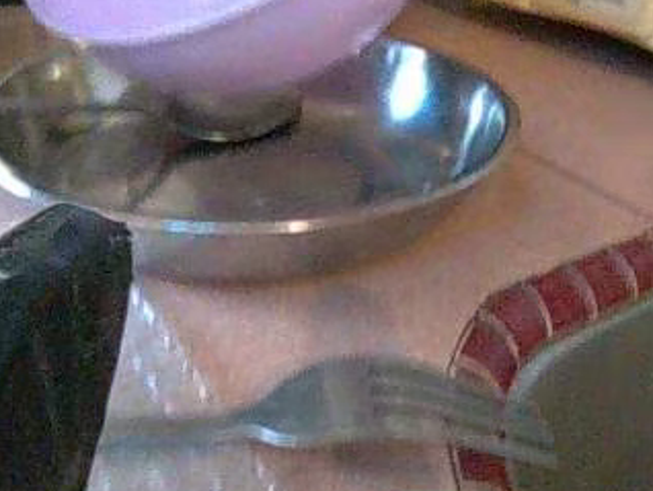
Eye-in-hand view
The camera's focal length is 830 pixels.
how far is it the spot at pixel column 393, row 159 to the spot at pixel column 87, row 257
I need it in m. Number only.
0.216
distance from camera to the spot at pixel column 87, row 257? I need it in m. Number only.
0.084
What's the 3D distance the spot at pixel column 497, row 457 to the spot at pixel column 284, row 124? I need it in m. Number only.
0.168
